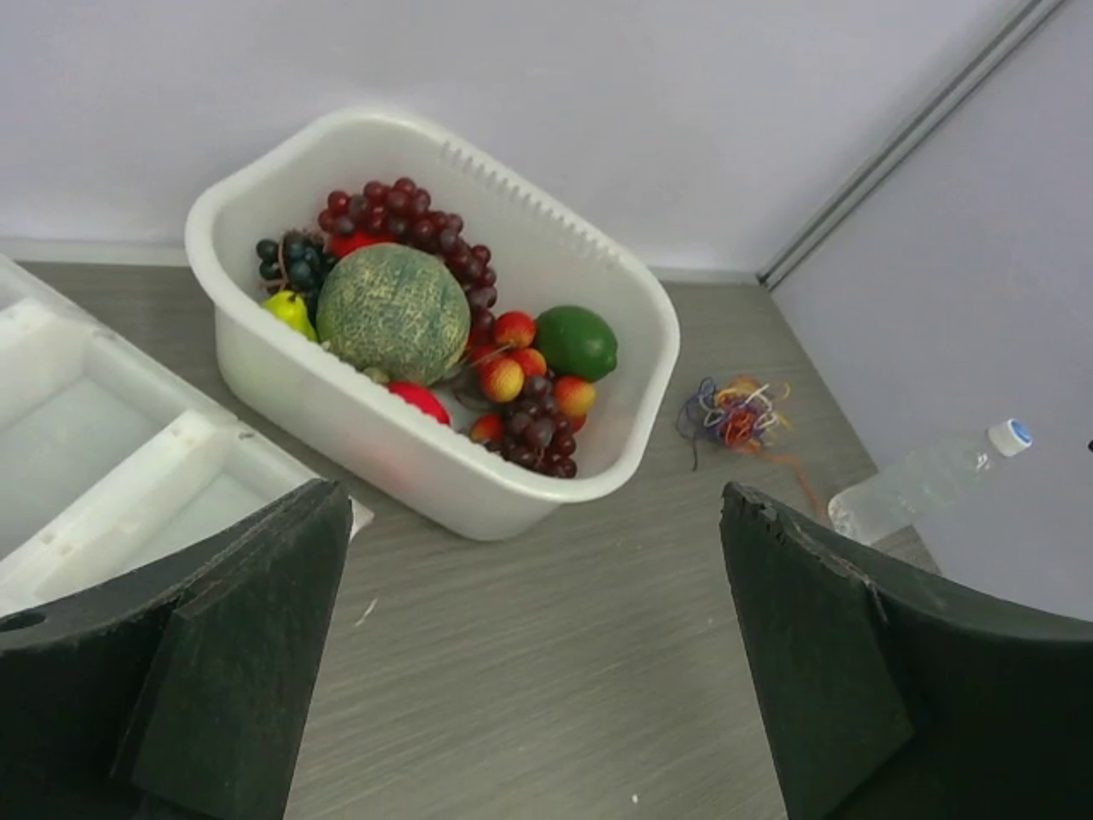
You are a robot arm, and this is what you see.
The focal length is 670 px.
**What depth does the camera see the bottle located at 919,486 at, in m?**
About 0.671 m

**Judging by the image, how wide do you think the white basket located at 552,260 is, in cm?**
About 34.5 cm

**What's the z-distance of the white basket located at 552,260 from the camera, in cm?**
About 61.7 cm

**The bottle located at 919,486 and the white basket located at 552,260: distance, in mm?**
About 431 mm

